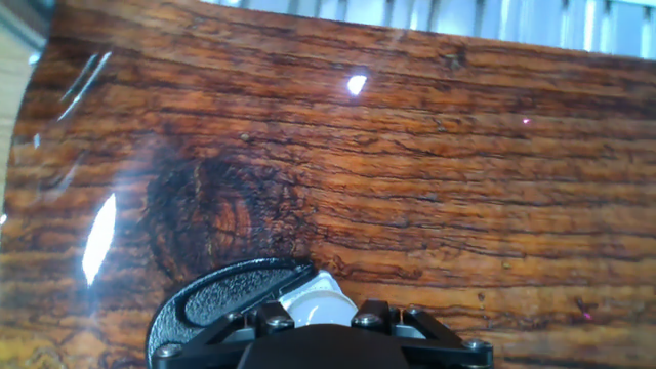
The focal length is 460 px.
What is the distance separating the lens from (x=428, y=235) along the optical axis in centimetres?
37.7

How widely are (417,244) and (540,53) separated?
20.0 centimetres

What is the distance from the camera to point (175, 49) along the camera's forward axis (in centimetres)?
36.8

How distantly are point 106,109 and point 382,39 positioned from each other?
0.227 meters

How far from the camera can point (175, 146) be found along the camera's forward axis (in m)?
0.361

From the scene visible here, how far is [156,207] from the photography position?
35.5 centimetres

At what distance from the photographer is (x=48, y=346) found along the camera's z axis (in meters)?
0.334

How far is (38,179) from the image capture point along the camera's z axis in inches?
13.31

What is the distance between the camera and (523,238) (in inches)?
15.19

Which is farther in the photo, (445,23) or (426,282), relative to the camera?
(445,23)

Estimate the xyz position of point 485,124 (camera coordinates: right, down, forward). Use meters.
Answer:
(0.131, -0.047, 0.393)

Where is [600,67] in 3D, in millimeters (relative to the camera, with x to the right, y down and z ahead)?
(238, -100, 411)

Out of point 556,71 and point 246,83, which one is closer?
point 246,83

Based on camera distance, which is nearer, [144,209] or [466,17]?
[144,209]

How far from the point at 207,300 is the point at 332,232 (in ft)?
0.351

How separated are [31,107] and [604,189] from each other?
0.449 metres

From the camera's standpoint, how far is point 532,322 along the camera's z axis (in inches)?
14.92

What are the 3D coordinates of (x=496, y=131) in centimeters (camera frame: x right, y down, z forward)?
(14.0, -4.1, 39.3)

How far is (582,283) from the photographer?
387mm

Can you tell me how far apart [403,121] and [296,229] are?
0.125 metres
